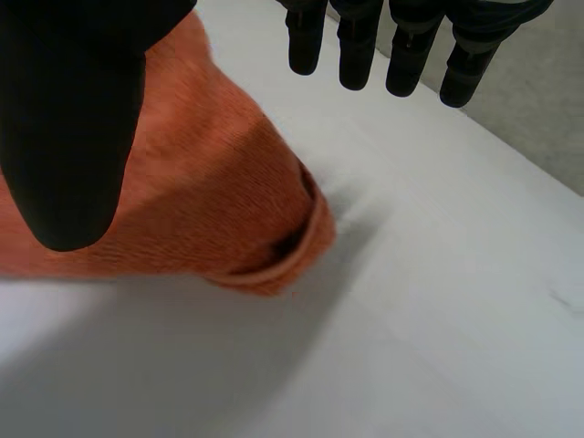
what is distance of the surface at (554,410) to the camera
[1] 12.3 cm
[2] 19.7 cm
[2]
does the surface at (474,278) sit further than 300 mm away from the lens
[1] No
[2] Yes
[1]
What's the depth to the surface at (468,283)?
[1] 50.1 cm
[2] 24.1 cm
[2]
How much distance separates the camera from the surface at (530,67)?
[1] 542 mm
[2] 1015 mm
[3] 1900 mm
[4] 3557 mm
[1]
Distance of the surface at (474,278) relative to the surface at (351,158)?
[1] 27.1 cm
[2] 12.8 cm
[2]
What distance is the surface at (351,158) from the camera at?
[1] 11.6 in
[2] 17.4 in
[1]
